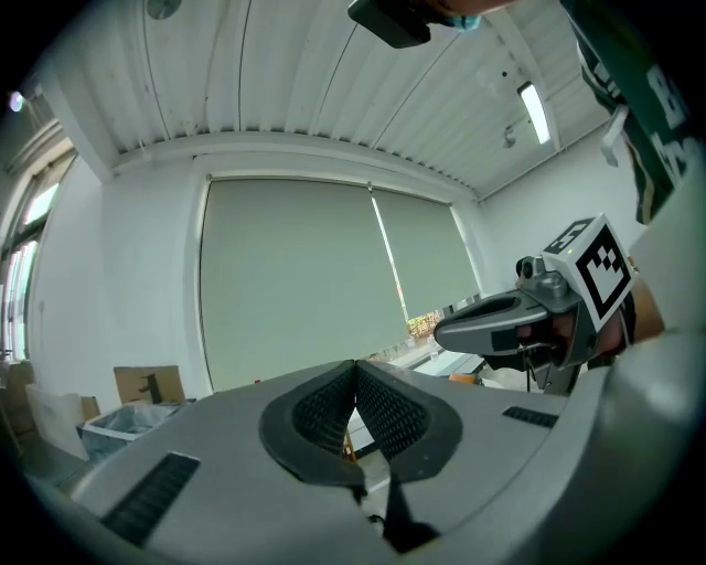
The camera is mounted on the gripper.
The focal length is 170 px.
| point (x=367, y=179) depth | 6.8ft |
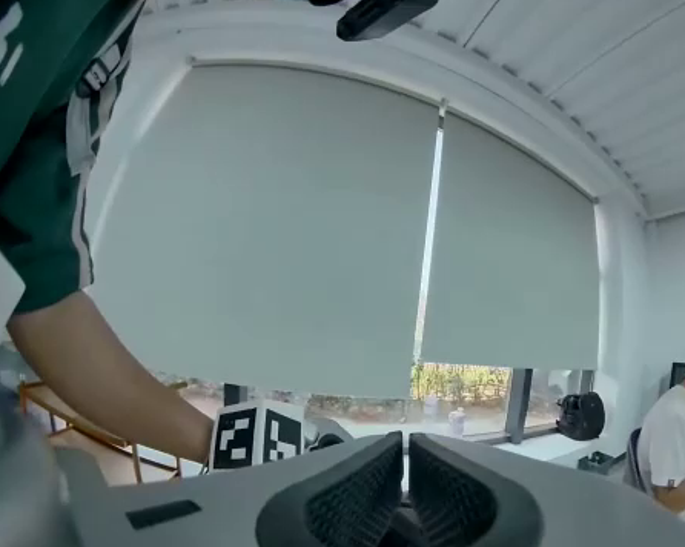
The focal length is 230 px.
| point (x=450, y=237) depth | 4.3ft |
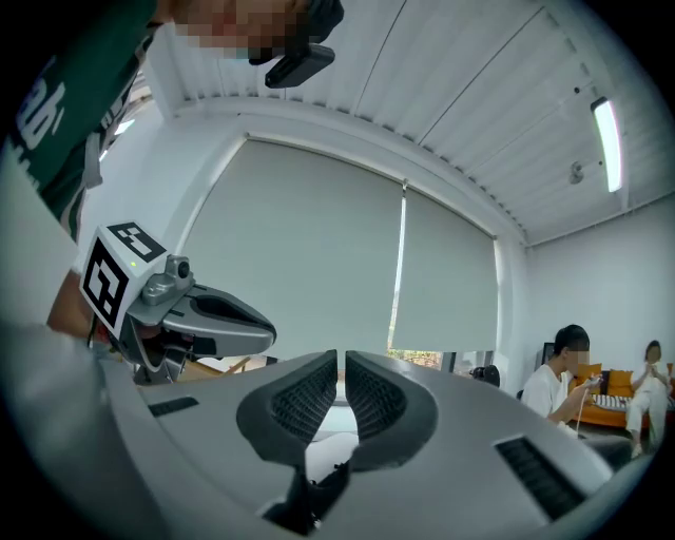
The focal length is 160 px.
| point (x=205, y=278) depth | 3.6ft |
